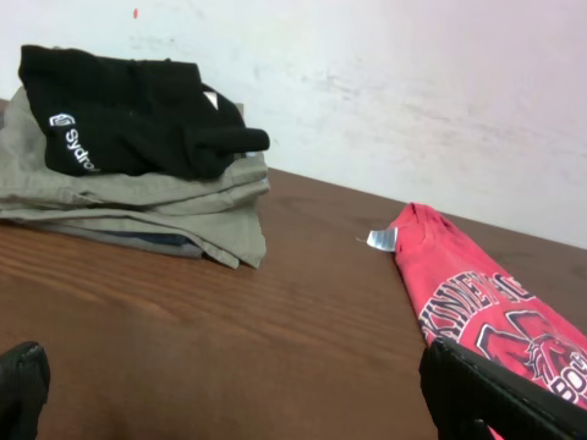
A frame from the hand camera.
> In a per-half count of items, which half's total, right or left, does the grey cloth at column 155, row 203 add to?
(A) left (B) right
A
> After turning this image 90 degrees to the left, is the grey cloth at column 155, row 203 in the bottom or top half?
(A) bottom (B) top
A
